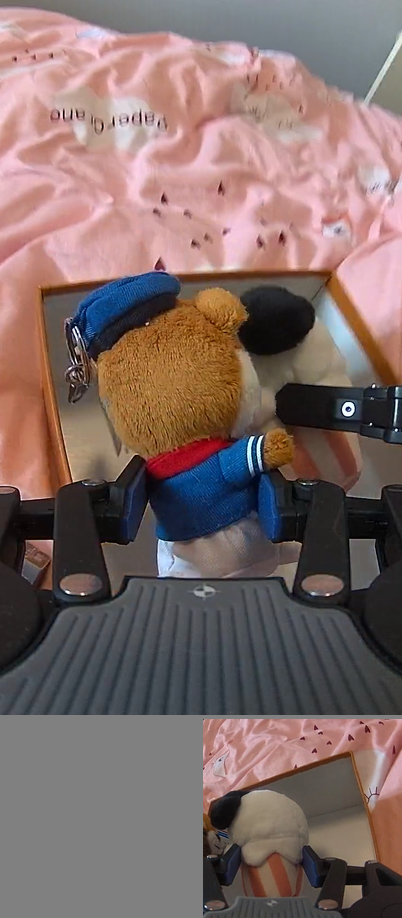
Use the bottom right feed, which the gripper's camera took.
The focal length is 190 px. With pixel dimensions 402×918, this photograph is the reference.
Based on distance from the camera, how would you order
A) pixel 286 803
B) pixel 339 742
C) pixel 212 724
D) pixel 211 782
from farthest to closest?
pixel 212 724 > pixel 211 782 > pixel 339 742 > pixel 286 803

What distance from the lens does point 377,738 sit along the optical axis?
0.968 ft

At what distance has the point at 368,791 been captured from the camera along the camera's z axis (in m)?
0.29

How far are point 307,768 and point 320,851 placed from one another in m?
0.13

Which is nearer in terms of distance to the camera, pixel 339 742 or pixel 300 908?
pixel 300 908

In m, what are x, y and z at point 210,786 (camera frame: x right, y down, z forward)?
(-0.227, -0.079, 0.437)

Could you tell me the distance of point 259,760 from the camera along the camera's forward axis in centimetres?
41.7

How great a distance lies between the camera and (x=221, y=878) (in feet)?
0.29

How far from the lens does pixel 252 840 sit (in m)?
0.13

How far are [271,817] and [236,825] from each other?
2.8 centimetres

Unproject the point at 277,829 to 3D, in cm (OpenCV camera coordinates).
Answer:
(-1.8, 0.8, 13.7)

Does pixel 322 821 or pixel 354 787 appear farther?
pixel 322 821

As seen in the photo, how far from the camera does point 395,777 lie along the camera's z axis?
0.27 meters

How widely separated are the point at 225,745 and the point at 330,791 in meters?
0.44

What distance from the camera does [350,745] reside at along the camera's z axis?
0.30 meters

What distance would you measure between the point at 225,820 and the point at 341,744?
25.2 cm

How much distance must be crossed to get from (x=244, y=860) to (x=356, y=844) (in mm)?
189

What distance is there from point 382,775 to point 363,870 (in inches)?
9.31

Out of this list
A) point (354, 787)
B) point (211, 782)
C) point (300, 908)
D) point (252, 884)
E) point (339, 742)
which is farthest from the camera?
point (211, 782)

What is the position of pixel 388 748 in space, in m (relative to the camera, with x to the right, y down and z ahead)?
(0.147, -0.112, 0.285)

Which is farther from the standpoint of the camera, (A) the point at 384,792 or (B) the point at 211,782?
(B) the point at 211,782

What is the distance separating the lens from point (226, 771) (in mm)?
470

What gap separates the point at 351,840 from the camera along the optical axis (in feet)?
0.93
